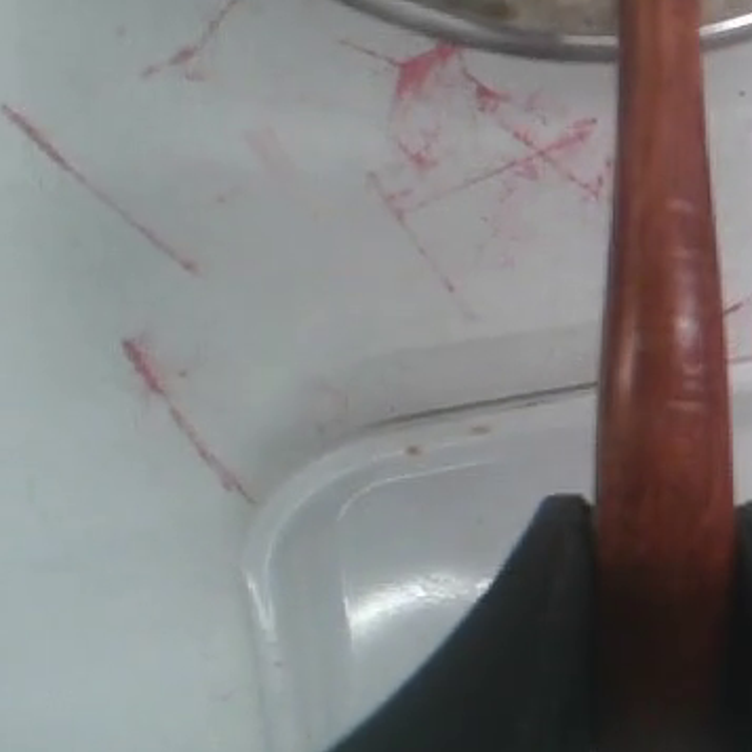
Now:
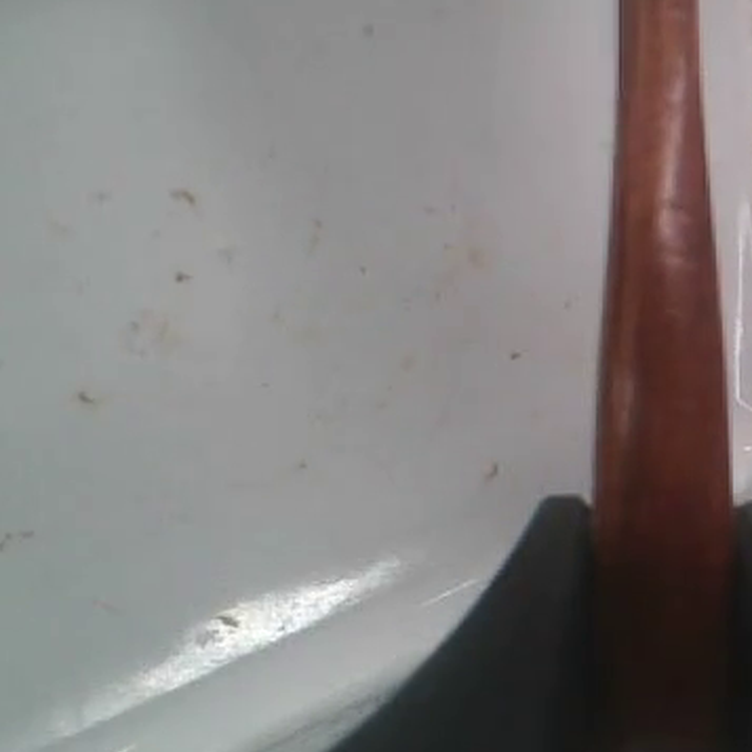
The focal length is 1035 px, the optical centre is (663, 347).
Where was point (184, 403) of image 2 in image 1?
hidden
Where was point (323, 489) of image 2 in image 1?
out of view
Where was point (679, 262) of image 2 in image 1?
moved
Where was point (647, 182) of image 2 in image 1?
moved
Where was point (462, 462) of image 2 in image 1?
out of view
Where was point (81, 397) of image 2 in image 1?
hidden
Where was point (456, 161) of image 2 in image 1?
out of view
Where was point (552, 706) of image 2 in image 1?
on the gripper
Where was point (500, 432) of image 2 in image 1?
out of view
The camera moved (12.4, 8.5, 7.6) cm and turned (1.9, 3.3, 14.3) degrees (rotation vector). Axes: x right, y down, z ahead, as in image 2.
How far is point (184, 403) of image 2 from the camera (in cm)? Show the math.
In image 1: hidden, so can't triangulate
Estimated depth ≈ 21.7 cm
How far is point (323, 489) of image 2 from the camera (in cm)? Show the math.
In image 1: out of view, so can't triangulate
Estimated depth ≈ 24.1 cm
